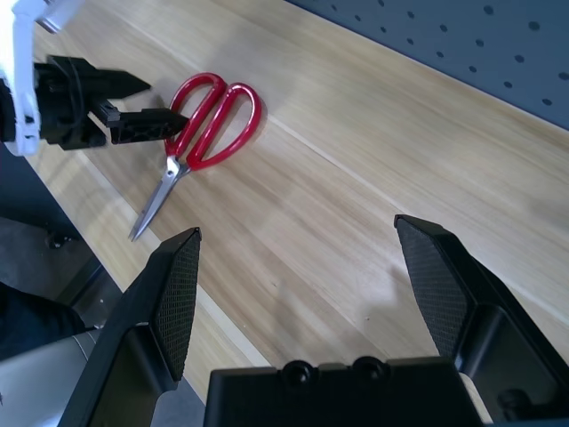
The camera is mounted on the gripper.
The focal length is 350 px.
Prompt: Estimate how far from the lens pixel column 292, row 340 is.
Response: roughly 0.223 m

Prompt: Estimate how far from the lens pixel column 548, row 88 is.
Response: roughly 0.189 m

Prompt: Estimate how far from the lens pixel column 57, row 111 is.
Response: roughly 0.232 m

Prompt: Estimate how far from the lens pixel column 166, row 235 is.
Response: roughly 0.272 m

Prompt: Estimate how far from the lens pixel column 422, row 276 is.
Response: roughly 0.108 m

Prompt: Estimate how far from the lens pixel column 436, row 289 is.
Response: roughly 0.098 m

